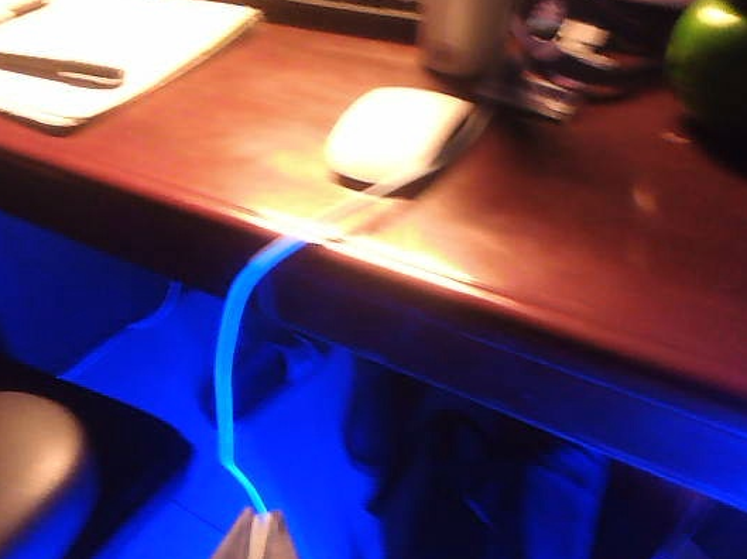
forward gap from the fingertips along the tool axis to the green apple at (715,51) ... 30 cm
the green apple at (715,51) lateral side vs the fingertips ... right
